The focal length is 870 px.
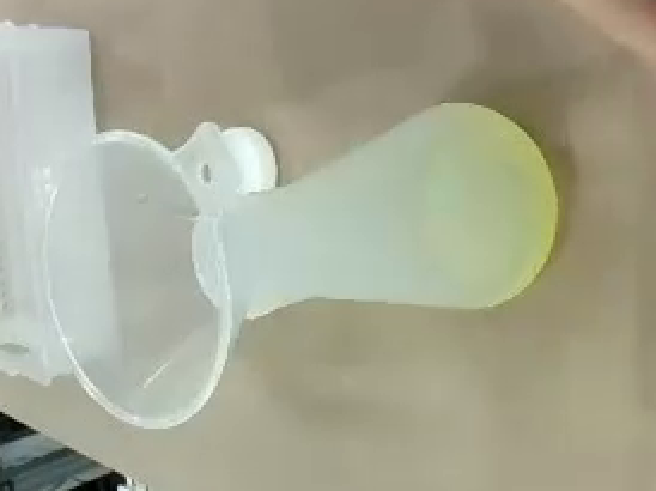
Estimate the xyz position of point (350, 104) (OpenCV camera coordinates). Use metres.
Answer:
(0.013, -0.082, 0.493)

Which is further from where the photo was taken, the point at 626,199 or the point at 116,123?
the point at 116,123

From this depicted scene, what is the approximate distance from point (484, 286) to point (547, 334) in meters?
0.053

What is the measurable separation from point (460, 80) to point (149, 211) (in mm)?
197

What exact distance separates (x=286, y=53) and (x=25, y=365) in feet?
1.224

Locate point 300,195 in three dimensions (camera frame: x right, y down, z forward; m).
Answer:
(-0.011, -0.019, 0.329)

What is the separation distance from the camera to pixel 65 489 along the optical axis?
84.79 inches

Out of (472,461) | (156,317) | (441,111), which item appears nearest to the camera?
(156,317)

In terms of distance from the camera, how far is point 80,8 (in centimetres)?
67.4

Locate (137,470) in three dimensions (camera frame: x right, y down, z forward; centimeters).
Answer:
(-17.1, 19.6, 73.6)

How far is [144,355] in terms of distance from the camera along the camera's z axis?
0.316 metres

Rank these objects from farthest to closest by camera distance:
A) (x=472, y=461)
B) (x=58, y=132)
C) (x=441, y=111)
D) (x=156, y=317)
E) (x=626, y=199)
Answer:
(x=58, y=132) > (x=472, y=461) > (x=441, y=111) > (x=626, y=199) > (x=156, y=317)

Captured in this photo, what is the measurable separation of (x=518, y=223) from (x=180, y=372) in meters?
0.173

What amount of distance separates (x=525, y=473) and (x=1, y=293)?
59.2 cm

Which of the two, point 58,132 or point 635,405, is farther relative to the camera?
point 58,132

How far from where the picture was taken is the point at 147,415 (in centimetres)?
29.1

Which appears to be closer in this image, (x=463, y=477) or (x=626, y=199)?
(x=626, y=199)

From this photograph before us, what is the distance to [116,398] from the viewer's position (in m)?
0.302

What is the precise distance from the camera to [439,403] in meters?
0.485

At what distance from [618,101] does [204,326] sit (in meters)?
0.213

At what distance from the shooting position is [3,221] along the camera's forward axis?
81.7cm

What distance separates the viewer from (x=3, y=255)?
0.826m

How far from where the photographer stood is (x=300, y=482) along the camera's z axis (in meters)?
0.583
